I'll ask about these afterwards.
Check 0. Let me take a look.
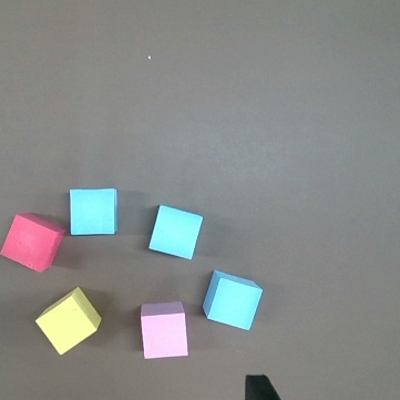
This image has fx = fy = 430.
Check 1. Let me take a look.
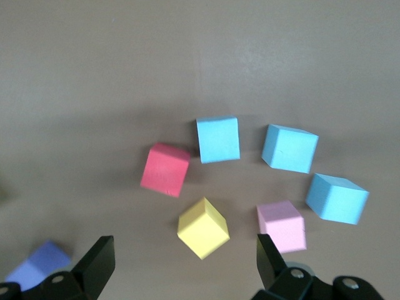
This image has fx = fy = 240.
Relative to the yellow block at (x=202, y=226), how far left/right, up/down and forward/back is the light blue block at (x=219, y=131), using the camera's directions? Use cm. right: 2.4, up: 14.9 and back: 3.5
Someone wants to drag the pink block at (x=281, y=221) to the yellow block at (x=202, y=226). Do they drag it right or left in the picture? left
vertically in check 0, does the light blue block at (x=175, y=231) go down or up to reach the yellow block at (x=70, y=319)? down
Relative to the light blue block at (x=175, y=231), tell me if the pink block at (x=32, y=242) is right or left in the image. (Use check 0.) left
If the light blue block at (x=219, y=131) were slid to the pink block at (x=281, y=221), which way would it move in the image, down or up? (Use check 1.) down
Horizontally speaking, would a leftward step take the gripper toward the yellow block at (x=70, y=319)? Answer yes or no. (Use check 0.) Yes
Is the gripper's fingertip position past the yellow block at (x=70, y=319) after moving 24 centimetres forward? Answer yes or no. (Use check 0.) No
